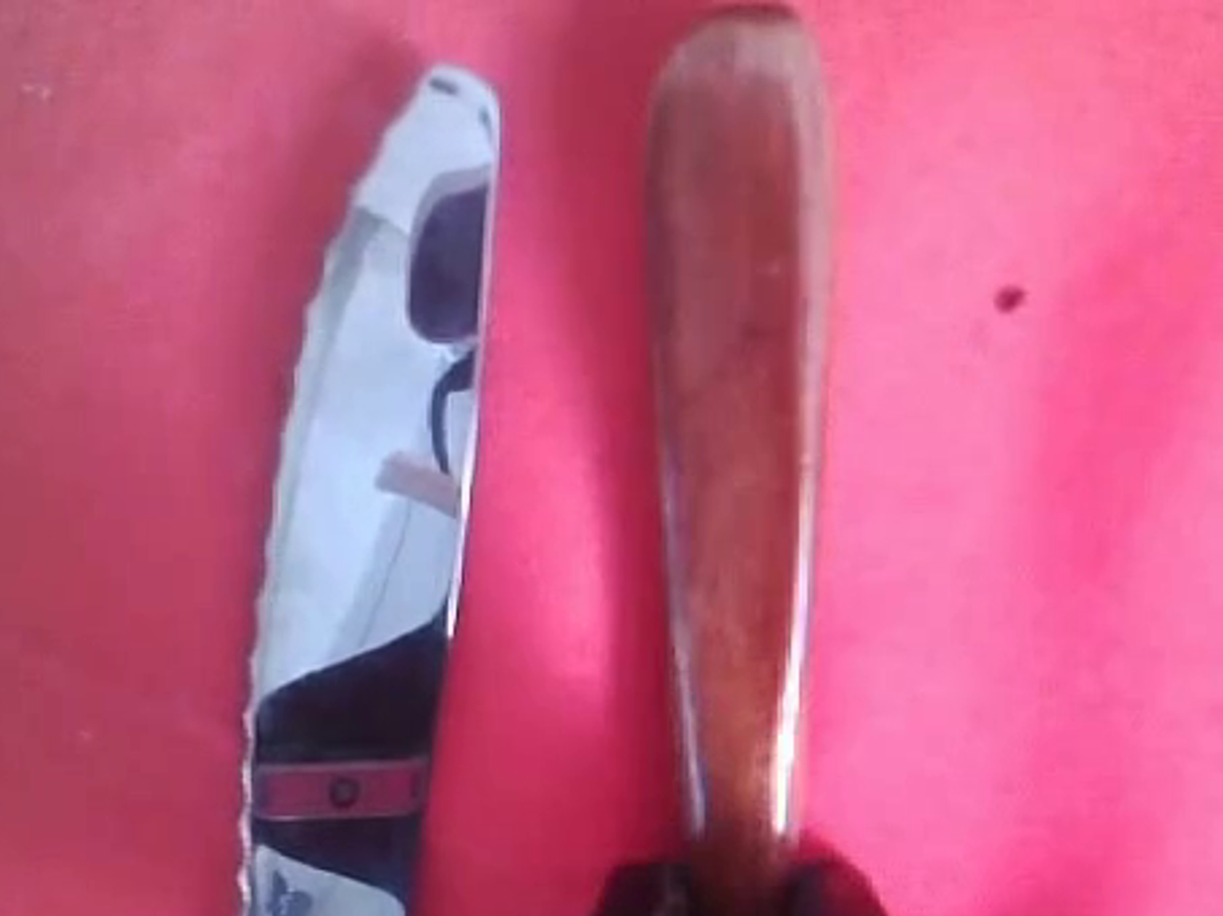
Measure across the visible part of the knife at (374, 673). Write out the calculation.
True span ~ 1.6 cm
Edges: (251, 656), (444, 683)
Span in pixels = sqrt((444 - 251)**2 + (683 - 656)**2) = 195 px
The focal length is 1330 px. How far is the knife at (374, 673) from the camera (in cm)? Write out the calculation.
Depth = focal length * true span / span in pixels = 1330 * 1.6 / 195 = 10.9 cm
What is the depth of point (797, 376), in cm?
10.2
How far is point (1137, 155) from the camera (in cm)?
10.2
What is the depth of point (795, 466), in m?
0.10
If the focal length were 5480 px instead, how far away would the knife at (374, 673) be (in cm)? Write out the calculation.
Depth = focal length * true span / span in pixels = 5480 * 1.6 / 195 = 45.0 cm
